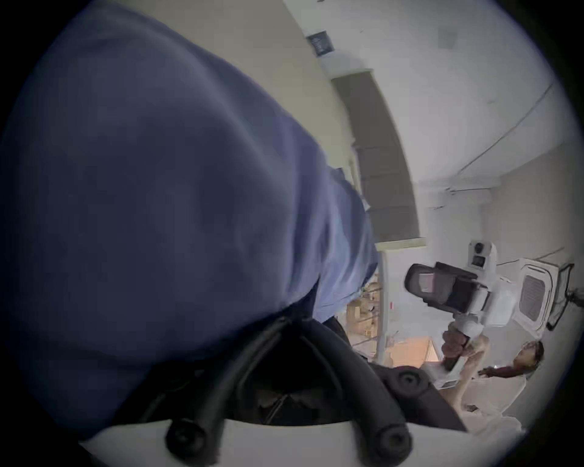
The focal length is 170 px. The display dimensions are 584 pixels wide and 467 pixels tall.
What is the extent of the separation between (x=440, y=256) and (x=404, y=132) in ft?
7.224

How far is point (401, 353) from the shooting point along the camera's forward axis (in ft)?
7.061

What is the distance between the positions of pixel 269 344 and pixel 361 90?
3.853ft

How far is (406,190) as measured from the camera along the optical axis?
68.8 centimetres

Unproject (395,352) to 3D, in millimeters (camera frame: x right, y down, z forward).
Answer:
(1802, 2073, 2203)

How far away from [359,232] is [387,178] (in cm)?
72.0

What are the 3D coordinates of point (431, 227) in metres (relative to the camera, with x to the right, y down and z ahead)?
(2.524, -0.127, 2.466)

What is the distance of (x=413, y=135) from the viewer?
1.538 m

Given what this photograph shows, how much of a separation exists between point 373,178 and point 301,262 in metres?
0.784

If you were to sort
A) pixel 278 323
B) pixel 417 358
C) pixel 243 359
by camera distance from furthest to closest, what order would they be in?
pixel 417 358
pixel 278 323
pixel 243 359

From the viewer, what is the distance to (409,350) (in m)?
2.114

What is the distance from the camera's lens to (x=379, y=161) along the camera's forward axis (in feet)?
2.366

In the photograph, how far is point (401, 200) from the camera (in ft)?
2.285

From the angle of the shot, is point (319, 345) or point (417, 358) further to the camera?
point (417, 358)

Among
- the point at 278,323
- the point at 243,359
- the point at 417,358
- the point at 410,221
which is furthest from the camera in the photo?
the point at 417,358

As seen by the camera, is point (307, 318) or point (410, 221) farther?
point (410, 221)

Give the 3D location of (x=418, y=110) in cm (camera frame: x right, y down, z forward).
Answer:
(126.3, -123.3, 111.3)

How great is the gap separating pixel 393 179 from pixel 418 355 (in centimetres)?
319.5

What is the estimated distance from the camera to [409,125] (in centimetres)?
137.9

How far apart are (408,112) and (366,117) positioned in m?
1.093

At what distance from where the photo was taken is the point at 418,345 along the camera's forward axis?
6.821ft

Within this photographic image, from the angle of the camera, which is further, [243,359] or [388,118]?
[388,118]

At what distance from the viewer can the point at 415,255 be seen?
8.013 ft
